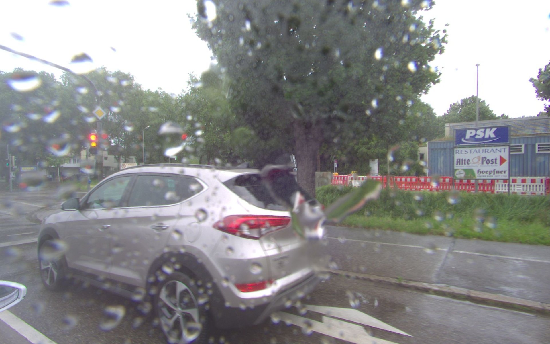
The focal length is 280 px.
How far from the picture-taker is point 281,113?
8.26 meters

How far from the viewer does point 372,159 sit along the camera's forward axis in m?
32.7

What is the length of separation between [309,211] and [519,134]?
105ft

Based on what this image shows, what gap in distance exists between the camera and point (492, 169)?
12.9 meters

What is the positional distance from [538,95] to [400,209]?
25.3ft

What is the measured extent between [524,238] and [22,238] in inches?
459

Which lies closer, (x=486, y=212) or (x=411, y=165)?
(x=486, y=212)

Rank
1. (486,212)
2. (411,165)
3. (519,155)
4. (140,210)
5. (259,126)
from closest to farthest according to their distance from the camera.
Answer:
(140,210)
(259,126)
(486,212)
(519,155)
(411,165)

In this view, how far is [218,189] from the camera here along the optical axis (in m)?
2.51

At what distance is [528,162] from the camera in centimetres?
2367

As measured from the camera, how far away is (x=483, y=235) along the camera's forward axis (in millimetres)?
6330

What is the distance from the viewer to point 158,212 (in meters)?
2.79

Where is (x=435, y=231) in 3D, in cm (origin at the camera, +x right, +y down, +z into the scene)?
(391, 128, 687)

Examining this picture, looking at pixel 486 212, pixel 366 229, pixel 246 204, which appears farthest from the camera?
pixel 486 212

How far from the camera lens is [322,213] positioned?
2959mm

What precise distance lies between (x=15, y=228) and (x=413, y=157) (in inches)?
1327

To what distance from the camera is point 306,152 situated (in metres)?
8.72

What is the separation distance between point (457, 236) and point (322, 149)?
5215mm

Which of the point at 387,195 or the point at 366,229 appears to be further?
the point at 387,195

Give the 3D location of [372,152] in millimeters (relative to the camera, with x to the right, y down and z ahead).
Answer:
(11027, -2711, 31865)

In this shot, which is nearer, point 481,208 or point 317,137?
point 317,137

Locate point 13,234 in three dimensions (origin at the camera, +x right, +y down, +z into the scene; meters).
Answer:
(-7.04, 1.49, 7.56)

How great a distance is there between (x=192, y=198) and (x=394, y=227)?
6.33 metres
